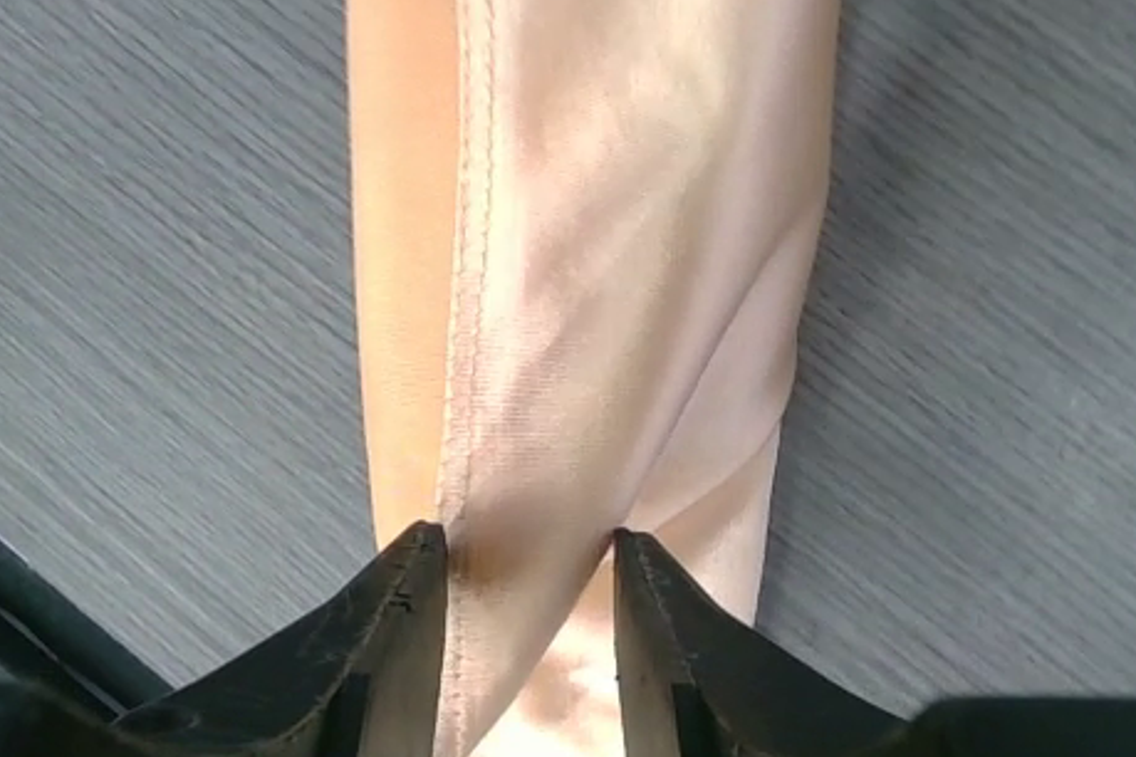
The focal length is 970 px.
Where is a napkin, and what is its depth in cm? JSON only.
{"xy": [615, 139], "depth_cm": 13.5}
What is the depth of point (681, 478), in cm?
16.2
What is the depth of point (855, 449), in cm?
17.2
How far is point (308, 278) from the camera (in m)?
0.200
